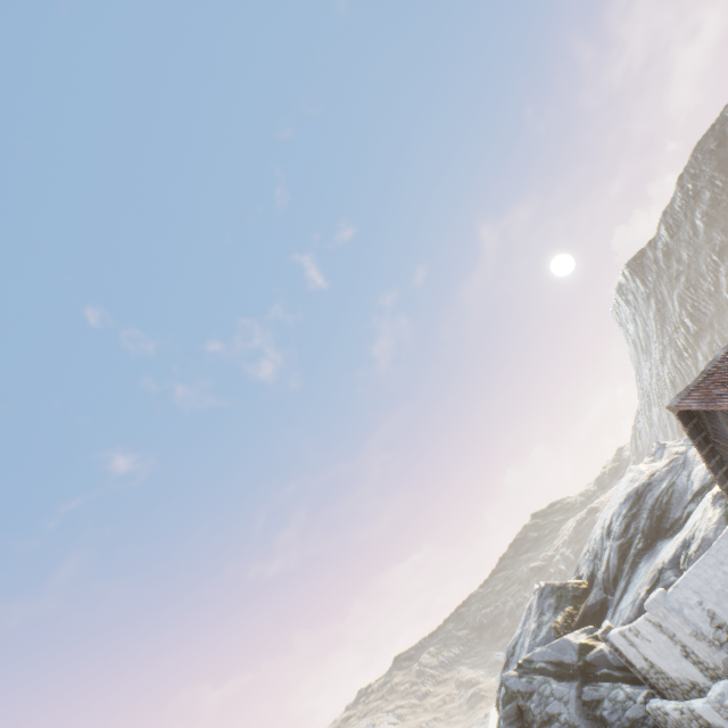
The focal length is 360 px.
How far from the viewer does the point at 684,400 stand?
37.7 ft

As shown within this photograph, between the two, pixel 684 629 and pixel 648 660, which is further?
pixel 648 660

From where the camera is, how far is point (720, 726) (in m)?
10.3

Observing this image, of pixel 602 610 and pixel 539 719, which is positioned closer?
pixel 539 719

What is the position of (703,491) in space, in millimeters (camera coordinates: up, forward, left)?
(-7262, 20656, -19268)

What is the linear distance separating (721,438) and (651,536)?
1566 cm

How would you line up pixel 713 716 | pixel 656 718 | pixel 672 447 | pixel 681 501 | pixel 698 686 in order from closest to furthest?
1. pixel 713 716
2. pixel 698 686
3. pixel 656 718
4. pixel 681 501
5. pixel 672 447

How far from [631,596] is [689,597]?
11039 mm

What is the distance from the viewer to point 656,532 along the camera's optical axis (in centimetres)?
2278

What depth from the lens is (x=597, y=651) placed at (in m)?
17.4

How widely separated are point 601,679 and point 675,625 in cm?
886

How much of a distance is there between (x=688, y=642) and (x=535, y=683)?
10.7 meters

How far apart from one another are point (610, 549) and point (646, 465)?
7.57 meters

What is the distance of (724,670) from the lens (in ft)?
34.0

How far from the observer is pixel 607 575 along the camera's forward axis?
78.6 feet

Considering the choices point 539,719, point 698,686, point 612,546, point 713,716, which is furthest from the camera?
point 612,546

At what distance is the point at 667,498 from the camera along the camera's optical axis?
2347 cm

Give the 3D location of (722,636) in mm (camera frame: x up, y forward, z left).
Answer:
(-7970, 10648, -10499)

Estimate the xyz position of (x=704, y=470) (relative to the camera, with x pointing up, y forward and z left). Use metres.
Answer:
(-6.32, 21.62, -20.24)

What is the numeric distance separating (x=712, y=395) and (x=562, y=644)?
1594 cm

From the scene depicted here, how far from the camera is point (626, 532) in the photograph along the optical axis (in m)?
24.3

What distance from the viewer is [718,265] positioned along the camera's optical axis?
79125 mm
